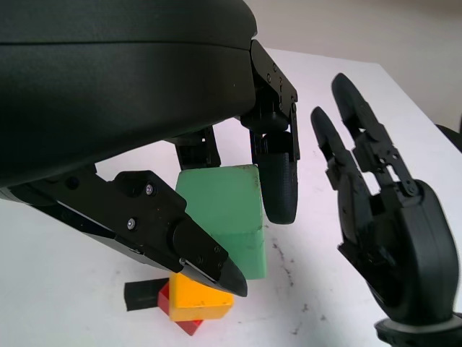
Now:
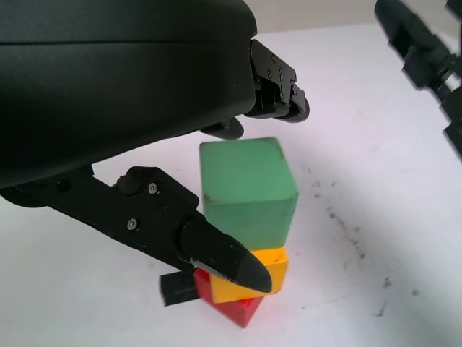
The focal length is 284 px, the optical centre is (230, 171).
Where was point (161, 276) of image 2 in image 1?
[125, 284]
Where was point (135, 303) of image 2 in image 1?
[101, 306]
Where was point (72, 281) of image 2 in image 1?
[43, 280]
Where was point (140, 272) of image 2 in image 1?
[108, 278]
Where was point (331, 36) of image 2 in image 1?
[307, 65]
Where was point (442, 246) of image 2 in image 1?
[350, 282]
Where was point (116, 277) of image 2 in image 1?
[85, 280]
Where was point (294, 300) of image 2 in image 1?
[233, 315]
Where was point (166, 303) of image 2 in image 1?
[128, 309]
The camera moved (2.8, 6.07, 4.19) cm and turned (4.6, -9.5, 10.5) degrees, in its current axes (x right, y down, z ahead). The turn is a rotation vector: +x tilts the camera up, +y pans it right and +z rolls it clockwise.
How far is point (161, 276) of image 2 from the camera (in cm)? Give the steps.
In image 1: (125, 284)
Lens distortion: small
With the camera's turn undone = (125, 284) rotated by (-4.6, 9.5, -10.5) degrees = (197, 319)
Disparity in y = 319 - 276 = 43 px
Pixels from centre = 319 - 171 = 148 px
Depth = (focal length * move down - pixels from centre * move ahead) / disparity = (284 * 6.07 - 148 * 4.19) / 43 = (1723.88 - 620.12) / 43 = 1103.76 / 43 = 25.7 cm
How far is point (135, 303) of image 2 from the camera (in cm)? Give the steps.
In image 1: (101, 306)
Lens distortion: small
With the camera's turn undone = (101, 306) rotated by (-4.6, 9.5, -10.5) degrees = (178, 344)
Disparity in x = 178 - 135 = 43 px
Pixels from centre = 178 - 230 = -52 px
Depth = (focal length * move right - pixels from centre * move ahead) / disparity = (284 * 2.8 - (-52) * 4.19) / 43 = (795.2 - (-217.88)) / 43 = 1013.08 / 43 = 23.6 cm
